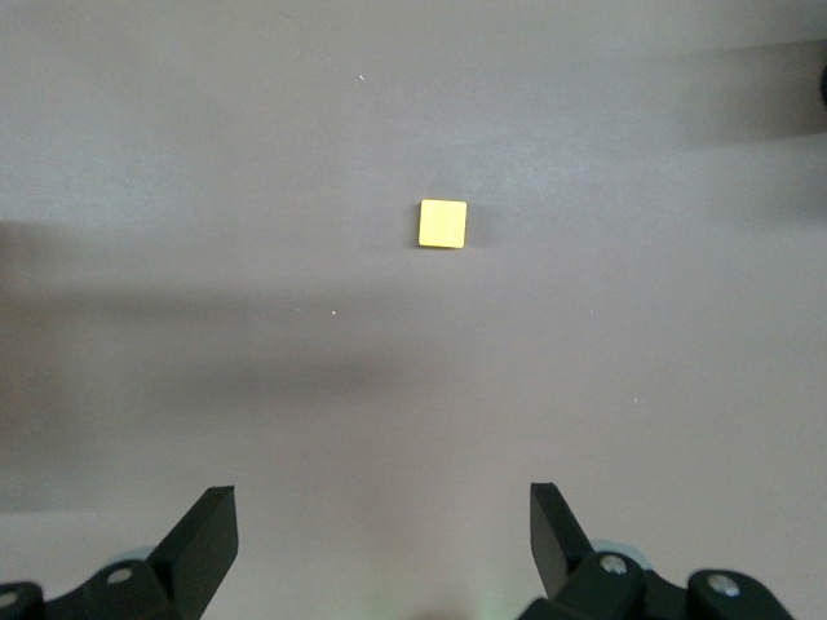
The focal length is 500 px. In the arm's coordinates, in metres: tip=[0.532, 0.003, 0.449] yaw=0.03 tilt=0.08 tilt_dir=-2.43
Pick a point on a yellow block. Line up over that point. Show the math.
Yellow block: at (441, 218)
Going straight down, the gripper lands at: (425, 300)
Offset right in the image ≈ 0.019 m
Offset up in the image ≈ 0.096 m
Image right, in the arm's axes = (cos(yaw), sin(yaw)) = (cos(0.03), sin(0.03)) = (1.000, 0.030)
Image up, in the arm's axes = (-sin(yaw), cos(yaw)) = (-0.030, 1.000)
Move = offset right × image right + offset up × image up = 0.019 × (1.000, 0.030) + 0.096 × (-0.030, 1.000) = (0.016, 0.097) m
New position = tip + move = (0.532, 0.003) + (0.016, 0.097) = (0.548, 0.100) m
Length of the move = √(0.016² + 0.097²) = 0.098 m
Lined up already (within 0.02 m)? 0.098 ≥ 0.02, so no
